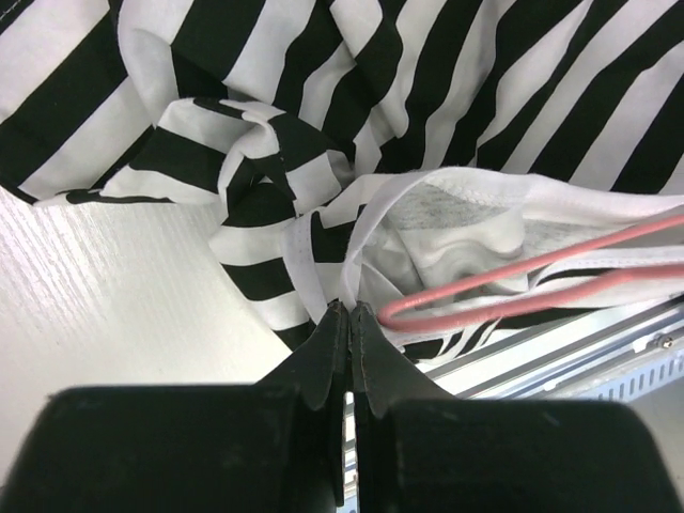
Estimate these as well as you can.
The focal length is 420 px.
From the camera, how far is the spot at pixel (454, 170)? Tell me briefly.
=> 14.0 cm from the camera.
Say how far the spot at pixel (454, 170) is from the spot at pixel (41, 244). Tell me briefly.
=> roughly 18.3 cm
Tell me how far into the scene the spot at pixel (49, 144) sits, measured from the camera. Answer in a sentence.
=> It's 17.1 cm away.
